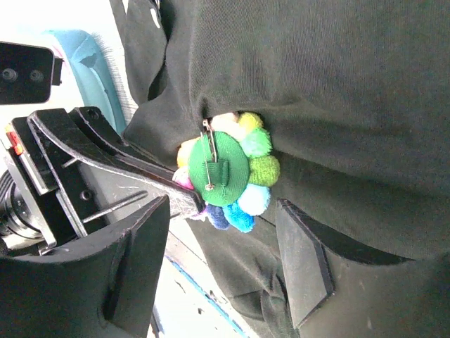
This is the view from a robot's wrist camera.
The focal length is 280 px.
end effector to the black garment at <344, 79> axial:
0.018 meters
left/right shift for the black garment at <344, 79>:
Right: 0.051 meters
